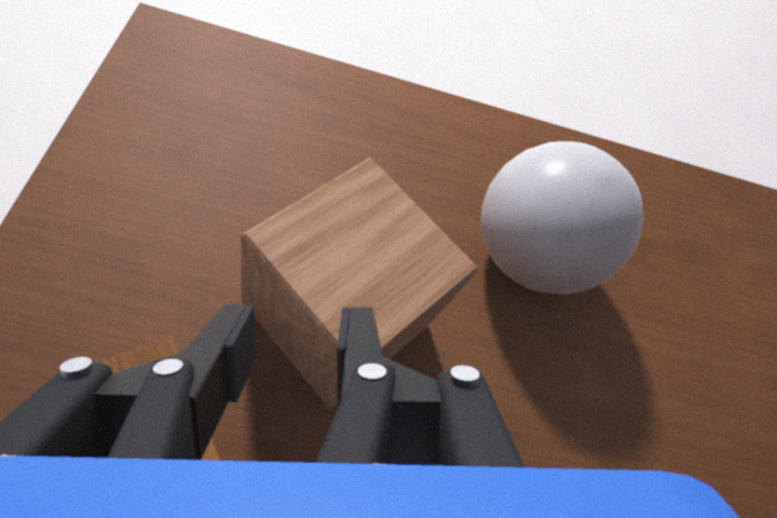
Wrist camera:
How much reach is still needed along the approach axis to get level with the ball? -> Roughly 8.6 cm.
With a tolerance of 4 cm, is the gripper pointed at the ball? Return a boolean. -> False
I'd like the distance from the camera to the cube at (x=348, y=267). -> Roughly 16.6 cm.
